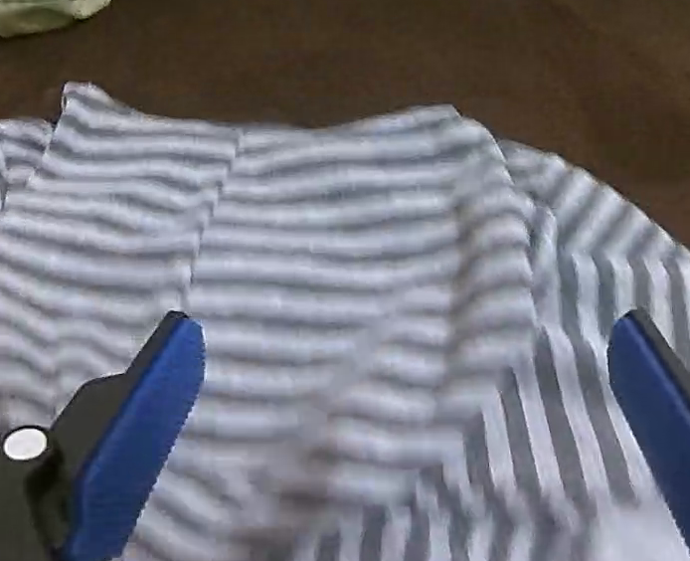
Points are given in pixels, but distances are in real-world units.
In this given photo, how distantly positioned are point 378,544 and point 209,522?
7.4cm

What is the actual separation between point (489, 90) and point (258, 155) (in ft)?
0.520

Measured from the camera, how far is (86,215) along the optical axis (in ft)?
1.003

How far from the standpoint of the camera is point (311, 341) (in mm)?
265

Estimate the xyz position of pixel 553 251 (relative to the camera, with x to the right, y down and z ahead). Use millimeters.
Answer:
(104, -13, 294)

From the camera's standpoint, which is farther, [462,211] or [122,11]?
[122,11]

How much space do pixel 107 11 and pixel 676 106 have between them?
44.9 cm

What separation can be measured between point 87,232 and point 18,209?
5.3 centimetres

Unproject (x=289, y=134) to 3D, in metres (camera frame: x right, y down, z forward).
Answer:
(-0.031, -0.079, 0.329)

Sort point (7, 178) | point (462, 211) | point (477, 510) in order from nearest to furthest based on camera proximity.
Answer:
point (477, 510) < point (462, 211) < point (7, 178)

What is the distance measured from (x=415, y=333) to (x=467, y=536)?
0.091m

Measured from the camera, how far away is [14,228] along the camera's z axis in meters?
0.299

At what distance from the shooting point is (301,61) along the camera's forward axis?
0.400 metres

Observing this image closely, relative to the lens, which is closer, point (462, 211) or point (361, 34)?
point (462, 211)

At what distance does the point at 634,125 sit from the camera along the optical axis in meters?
0.347

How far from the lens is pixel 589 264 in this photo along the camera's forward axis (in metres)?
0.292

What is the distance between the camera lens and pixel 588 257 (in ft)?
0.960

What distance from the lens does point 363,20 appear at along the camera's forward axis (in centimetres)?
41.3

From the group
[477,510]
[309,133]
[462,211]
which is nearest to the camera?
[477,510]

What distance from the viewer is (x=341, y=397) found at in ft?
0.813

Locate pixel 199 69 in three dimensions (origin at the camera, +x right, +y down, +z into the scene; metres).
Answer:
(-0.106, -0.146, 0.407)

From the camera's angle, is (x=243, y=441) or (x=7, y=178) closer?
(x=243, y=441)

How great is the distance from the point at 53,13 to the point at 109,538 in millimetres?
477
